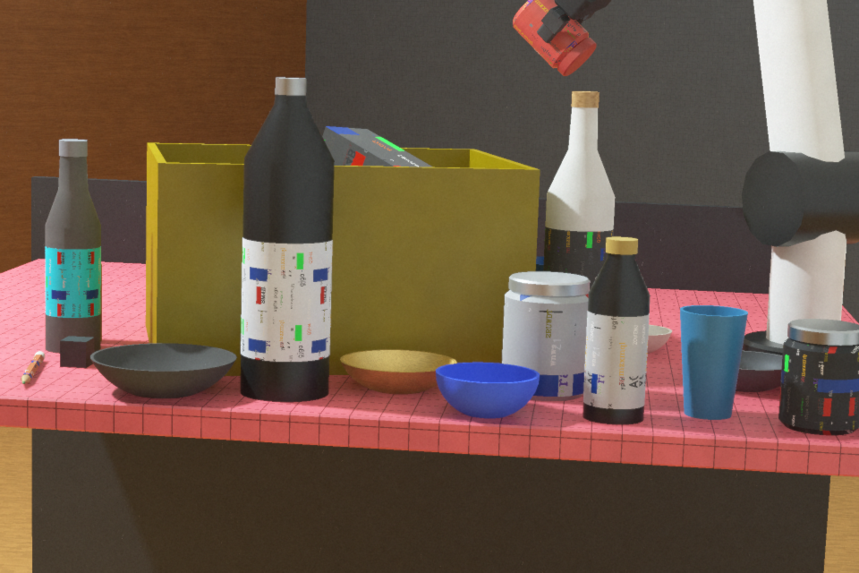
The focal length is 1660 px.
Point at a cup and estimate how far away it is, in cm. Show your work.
Position in the image: (710, 359)
Edges: (714, 305), (714, 419)
Size in pixels = 419 - 305 = 114 px
Actual size: about 11.5 cm
Distance from the camera = focal length * actual size / size in pixels = 1660 * 11.5 / 114 = 167.5 cm
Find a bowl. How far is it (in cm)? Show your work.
Position in the image: (163, 361)
Edges: (98, 370), (227, 370)
Size in pixels = 227 - 98 = 129 px
Actual size: about 12.3 cm
Distance from the camera = focal length * actual size / size in pixels = 1660 * 12.3 / 129 = 158.3 cm
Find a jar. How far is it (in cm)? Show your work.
Position in the image: (548, 330)
Edges: (541, 400), (548, 272)
Size in pixels = sqrt((548 - 541)^2 + (400 - 272)^2) = 128 px
Actual size: about 12.9 cm
Distance from the camera = focal length * actual size / size in pixels = 1660 * 12.9 / 128 = 167.3 cm
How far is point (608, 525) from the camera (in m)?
2.50
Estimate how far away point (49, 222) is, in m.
1.80
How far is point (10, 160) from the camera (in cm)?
526.9
